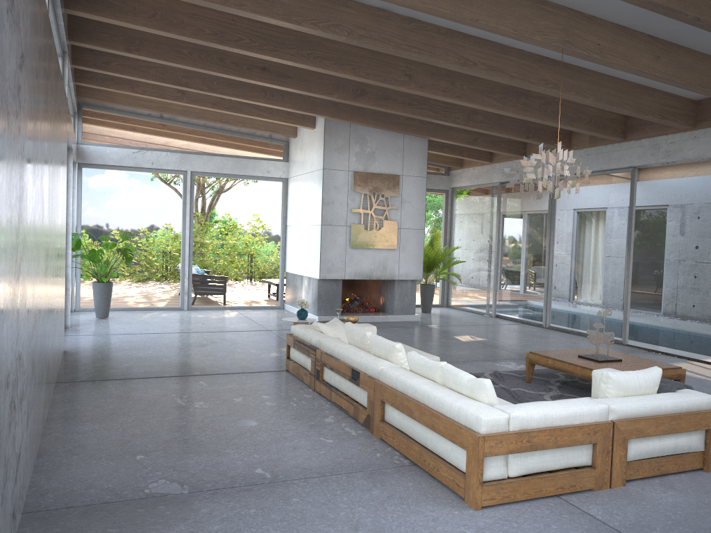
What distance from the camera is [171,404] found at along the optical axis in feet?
17.4

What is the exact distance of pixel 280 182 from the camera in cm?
1256

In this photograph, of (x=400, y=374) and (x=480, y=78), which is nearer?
(x=400, y=374)

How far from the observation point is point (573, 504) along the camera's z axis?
140 inches

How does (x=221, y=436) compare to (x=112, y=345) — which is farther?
(x=112, y=345)

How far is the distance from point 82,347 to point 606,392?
6304 mm

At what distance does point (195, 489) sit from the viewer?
11.7ft

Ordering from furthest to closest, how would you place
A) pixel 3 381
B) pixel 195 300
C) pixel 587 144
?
pixel 195 300 > pixel 587 144 > pixel 3 381

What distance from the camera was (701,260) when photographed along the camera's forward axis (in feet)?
42.3

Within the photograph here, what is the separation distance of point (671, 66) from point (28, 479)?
6825 millimetres

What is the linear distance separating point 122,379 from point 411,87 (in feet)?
16.1

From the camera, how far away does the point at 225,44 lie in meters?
6.98

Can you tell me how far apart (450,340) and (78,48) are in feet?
22.2

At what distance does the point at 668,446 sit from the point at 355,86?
21.3 ft

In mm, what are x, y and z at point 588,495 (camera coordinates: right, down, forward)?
(1398, 1373, 3696)

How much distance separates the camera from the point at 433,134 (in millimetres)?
10741

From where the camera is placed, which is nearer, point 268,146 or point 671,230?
point 268,146

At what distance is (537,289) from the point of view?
11424mm

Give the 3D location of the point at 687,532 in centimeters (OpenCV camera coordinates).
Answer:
(175, 141, 325)

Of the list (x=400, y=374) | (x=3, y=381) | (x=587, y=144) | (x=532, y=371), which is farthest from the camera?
(x=587, y=144)

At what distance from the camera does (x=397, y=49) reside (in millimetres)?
6523

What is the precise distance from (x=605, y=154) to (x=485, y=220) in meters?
3.41

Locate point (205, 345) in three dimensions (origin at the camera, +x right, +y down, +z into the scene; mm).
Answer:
(-1997, 1052, 8219)
